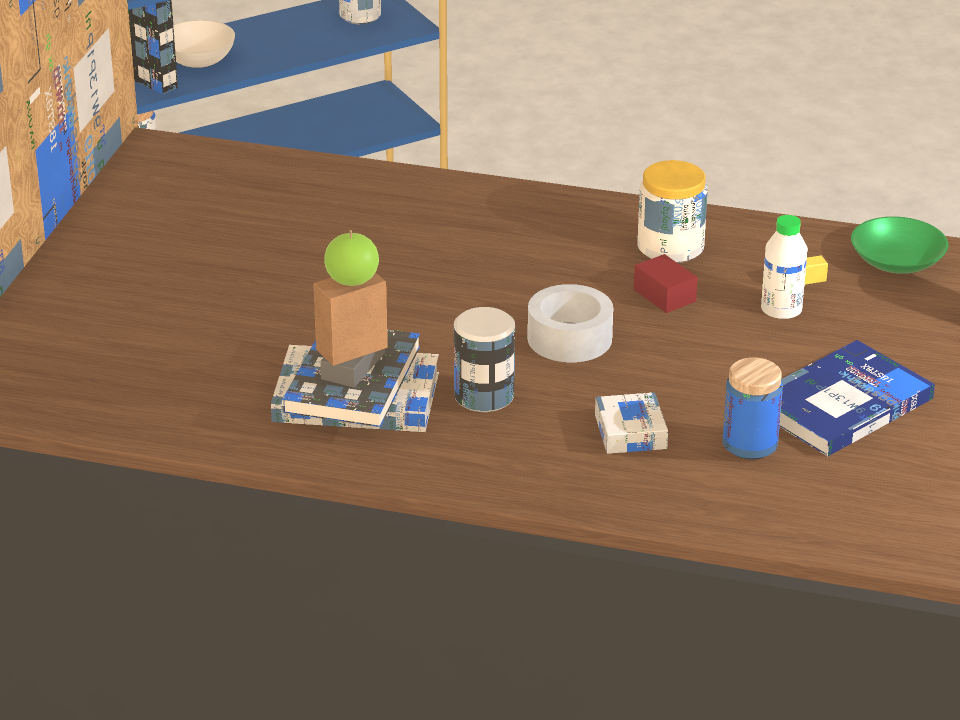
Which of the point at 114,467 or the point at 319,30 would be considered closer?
the point at 114,467

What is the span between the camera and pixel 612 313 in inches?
123.66

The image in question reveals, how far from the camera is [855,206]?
479.9 centimetres

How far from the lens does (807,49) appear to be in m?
5.348

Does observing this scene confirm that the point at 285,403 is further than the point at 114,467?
Yes

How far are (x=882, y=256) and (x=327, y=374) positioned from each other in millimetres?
806

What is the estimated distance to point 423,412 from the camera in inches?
117.89

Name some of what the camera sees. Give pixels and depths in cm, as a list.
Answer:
- jar (672, 210): 327.7 cm

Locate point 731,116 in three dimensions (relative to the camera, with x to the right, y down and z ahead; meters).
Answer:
(0.512, -0.496, 5.098)

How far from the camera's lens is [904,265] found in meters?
3.267

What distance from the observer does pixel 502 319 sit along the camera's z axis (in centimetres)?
301.3

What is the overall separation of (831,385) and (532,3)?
262.7cm

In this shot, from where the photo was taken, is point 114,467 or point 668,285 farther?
point 668,285

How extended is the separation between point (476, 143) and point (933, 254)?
5.931ft

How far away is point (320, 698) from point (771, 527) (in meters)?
0.548

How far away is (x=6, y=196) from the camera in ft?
10.594

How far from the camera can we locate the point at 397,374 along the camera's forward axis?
3.026m

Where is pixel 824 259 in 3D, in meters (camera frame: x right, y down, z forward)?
(0.452, -0.132, 3.284)
